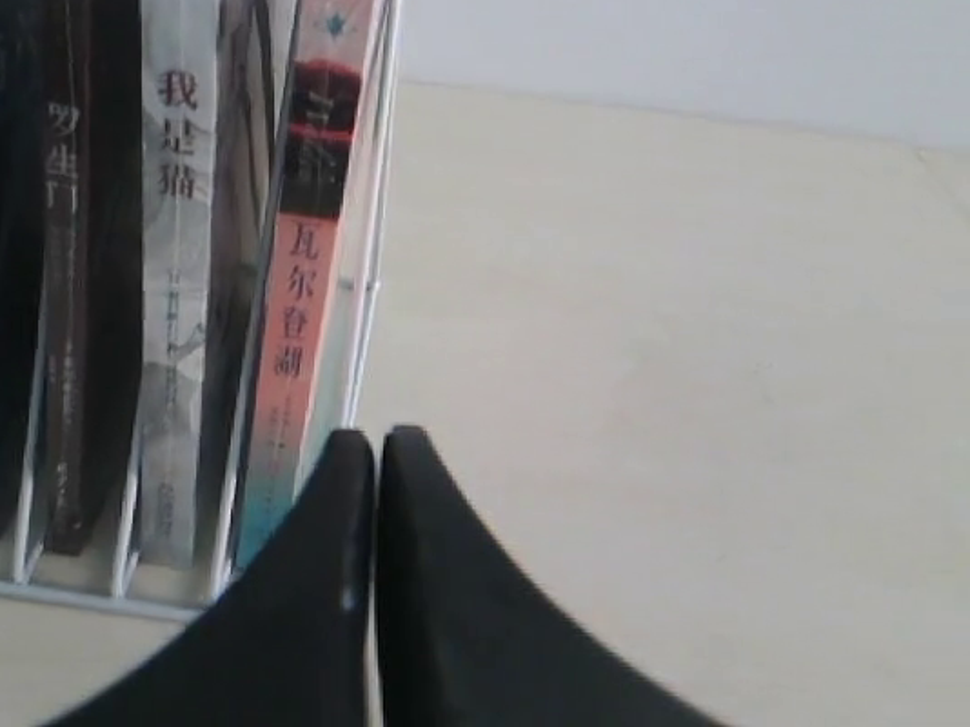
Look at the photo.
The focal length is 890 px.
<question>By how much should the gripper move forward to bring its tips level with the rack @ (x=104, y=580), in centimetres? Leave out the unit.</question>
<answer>15.7</answer>
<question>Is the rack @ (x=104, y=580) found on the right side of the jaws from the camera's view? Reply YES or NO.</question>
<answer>NO</answer>
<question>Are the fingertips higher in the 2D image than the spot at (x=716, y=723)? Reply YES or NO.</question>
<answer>YES</answer>
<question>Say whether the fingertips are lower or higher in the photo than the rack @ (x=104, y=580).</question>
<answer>higher</answer>
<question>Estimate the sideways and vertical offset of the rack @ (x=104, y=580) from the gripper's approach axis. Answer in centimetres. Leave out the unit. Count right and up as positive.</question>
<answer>(-9.6, -14.6)</answer>
